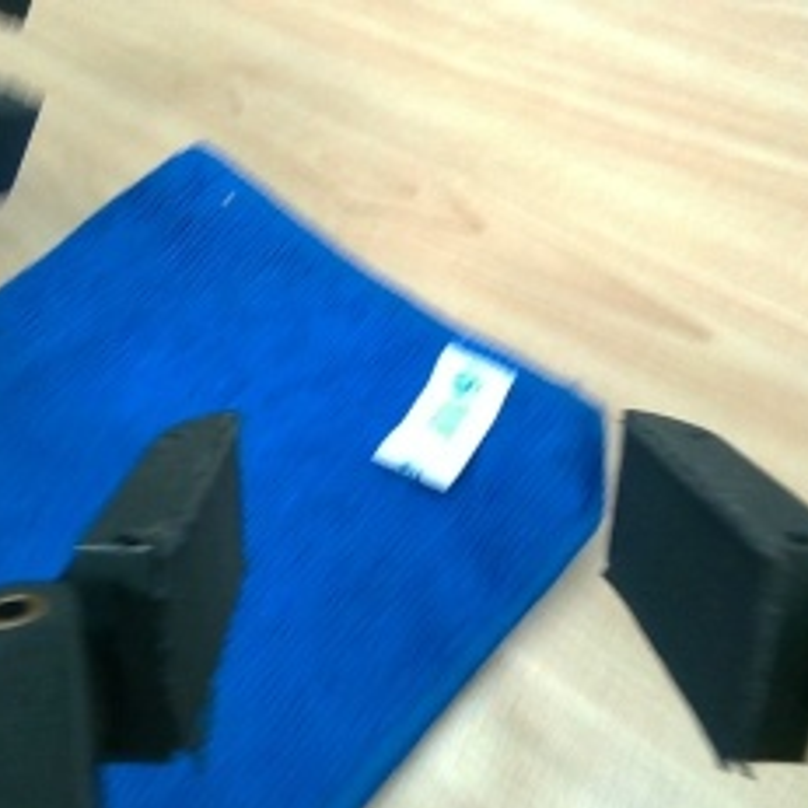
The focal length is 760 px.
Would the white care label located at (431, 445) make it through a 0.032 meters-wide passage?
a: No b: Yes
Answer:
b
Give me the range from the camera to the white care label located at (431, 445).
a: 0.18 meters b: 0.38 meters
Answer:
a
Length of the straight line joining the white care label located at (431, 445) and the blue cloth located at (190, 313)?
a: 0.04 meters b: 0.02 meters c: 0.08 meters d: 0.01 meters
Answer:
c
depth of the blue cloth located at (190, 313)
a: 0.53 meters b: 0.33 meters c: 0.21 meters d: 0.13 meters
Answer:
c
